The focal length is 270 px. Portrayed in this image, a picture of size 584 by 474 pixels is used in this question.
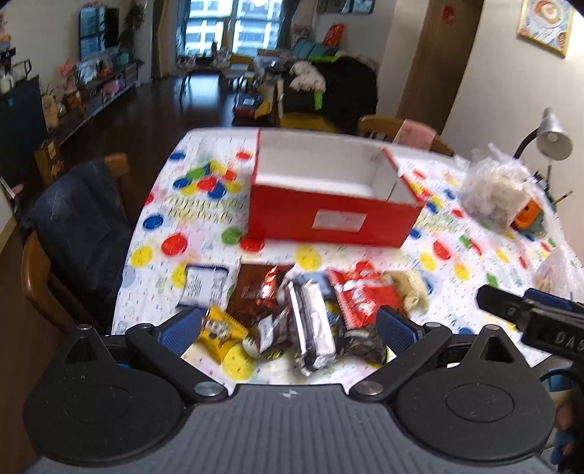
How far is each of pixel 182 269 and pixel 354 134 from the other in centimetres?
214.5

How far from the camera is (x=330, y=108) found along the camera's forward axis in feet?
6.53

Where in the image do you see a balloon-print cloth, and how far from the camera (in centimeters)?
(204, 226), 45.2 centimeters

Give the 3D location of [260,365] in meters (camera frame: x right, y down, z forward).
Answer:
(-0.035, 0.147, 0.305)

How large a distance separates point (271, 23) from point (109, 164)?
4.80 meters

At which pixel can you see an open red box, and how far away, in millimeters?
(328, 204), 400 millimeters

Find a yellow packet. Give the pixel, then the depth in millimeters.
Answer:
(221, 333), 304 millimeters

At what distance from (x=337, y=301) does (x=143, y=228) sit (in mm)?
344

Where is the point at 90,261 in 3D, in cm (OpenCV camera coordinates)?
(-42.5, 4.0, 47.2)

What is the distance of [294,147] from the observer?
21.77 inches

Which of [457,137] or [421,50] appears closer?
[457,137]

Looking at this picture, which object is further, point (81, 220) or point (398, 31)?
point (398, 31)

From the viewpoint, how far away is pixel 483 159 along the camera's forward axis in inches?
23.79

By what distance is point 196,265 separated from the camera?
382 millimetres

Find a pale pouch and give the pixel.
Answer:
[410,291]

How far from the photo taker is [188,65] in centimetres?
271.5

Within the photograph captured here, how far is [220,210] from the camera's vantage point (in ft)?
1.61

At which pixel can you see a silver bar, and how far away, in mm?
(314, 324), 313 mm

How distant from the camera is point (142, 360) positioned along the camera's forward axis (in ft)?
0.24

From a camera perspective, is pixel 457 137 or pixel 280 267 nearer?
pixel 280 267

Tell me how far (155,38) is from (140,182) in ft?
11.71

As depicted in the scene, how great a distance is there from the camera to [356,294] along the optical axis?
355 mm

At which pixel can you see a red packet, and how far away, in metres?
(365, 297), 0.352 metres
